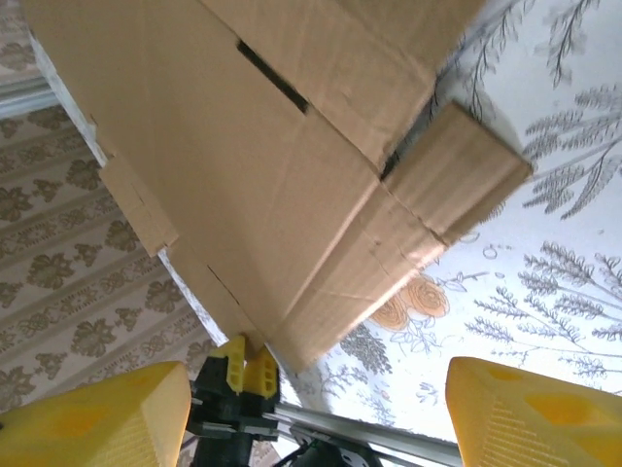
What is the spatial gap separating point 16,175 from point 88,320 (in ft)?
0.97

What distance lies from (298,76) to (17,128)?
767mm

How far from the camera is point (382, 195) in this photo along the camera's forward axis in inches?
7.26

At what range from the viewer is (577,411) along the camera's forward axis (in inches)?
2.73

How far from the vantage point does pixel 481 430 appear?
0.251ft

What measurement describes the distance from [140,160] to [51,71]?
1.115 feet

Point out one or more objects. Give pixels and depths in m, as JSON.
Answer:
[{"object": "box", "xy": [262, 175], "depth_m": 0.249}]

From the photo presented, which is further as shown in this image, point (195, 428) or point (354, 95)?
point (195, 428)

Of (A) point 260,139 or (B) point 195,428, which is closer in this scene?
(A) point 260,139

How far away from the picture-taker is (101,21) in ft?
1.07

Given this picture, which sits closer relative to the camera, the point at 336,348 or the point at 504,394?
the point at 504,394

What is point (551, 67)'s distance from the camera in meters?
0.12

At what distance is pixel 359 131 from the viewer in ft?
0.58

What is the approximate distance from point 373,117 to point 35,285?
71.4cm

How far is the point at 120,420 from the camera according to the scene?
0.210 feet

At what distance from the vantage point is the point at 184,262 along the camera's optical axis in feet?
1.59

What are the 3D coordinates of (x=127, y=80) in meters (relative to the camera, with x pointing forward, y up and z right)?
(0.343, 0.139, -0.170)

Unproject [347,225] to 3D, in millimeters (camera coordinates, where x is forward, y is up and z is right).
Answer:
(214, 4, 19)
